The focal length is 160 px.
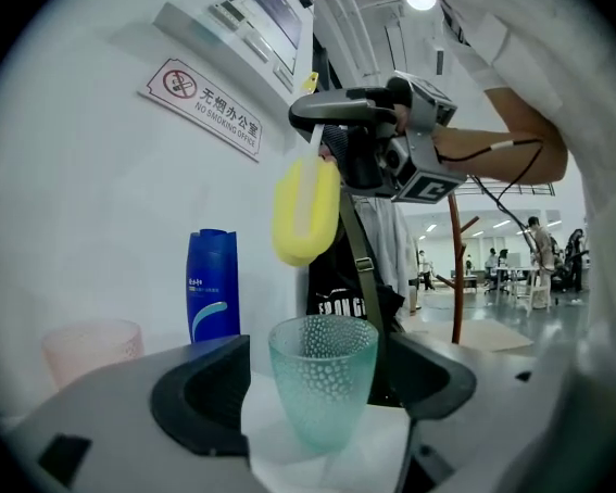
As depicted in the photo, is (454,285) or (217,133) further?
(454,285)

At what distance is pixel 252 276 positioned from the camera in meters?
0.292

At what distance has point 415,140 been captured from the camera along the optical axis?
0.119 meters

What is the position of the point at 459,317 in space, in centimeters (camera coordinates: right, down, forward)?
(55.5, 26.1, 42.9)

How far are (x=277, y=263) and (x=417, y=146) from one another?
31.5 centimetres

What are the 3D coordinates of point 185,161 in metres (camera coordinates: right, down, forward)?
(-0.183, -0.127, 0.199)

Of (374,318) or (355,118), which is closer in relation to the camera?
(355,118)

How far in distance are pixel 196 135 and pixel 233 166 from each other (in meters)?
0.085

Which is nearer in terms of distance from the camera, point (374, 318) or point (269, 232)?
point (374, 318)

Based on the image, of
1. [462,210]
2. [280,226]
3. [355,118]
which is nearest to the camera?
[280,226]

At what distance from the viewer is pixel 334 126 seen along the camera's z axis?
6.45 inches

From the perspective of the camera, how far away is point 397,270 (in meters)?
0.872

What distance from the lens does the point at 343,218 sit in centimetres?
36.8

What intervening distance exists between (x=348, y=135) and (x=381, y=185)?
2.90 inches

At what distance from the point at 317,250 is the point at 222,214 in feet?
0.703

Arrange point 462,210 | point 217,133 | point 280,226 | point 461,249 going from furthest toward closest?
point 462,210, point 461,249, point 217,133, point 280,226

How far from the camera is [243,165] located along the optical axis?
299 millimetres

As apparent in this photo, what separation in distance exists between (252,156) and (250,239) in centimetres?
17.9

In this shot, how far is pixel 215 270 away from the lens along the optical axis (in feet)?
0.469

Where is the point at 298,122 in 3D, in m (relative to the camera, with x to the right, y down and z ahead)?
(-0.012, -0.133, 0.152)

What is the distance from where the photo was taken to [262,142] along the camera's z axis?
0.344 metres

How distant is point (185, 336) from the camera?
174mm

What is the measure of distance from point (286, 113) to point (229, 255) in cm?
43.3
